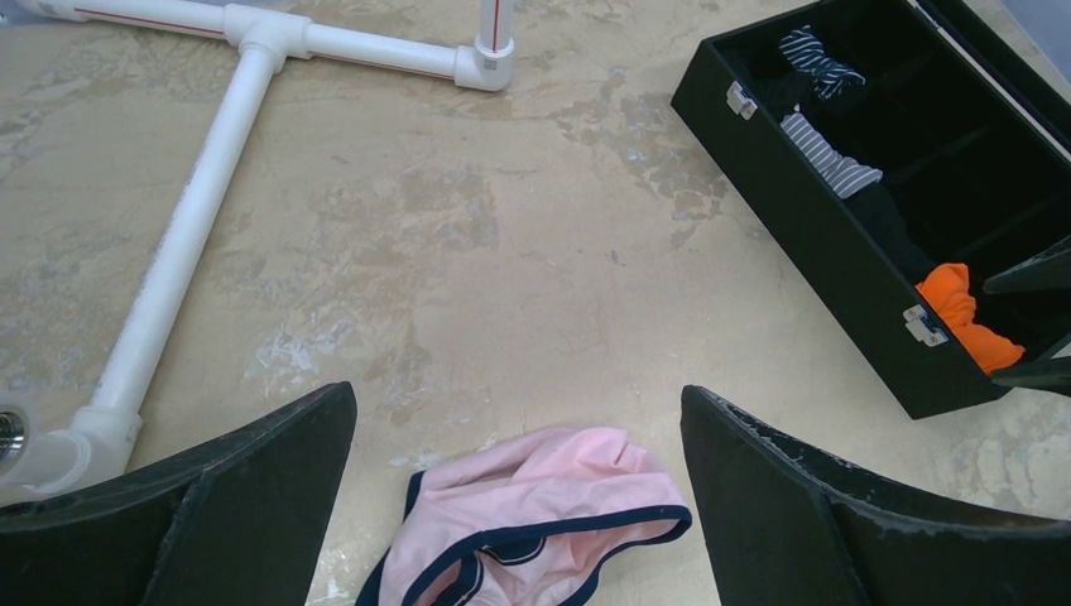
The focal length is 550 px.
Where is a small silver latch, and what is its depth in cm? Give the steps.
Position in the image: (920, 325)
Edge pixels: (908, 310), (937, 345)
Size in the image = sqrt((937 - 908)**2 + (345 - 310)**2) = 45 px
Physical size ~ 3.1 cm
Depth = focal length * physical size / size in the image = 550 * 3.1 / 45 = 37.9 cm
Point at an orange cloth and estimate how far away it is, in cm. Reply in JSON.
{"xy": [994, 352], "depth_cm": 40.2}
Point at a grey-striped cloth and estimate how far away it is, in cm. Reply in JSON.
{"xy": [841, 171], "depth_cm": 45.0}
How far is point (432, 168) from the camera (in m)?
0.46
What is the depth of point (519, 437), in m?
0.38
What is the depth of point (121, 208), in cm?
40.3
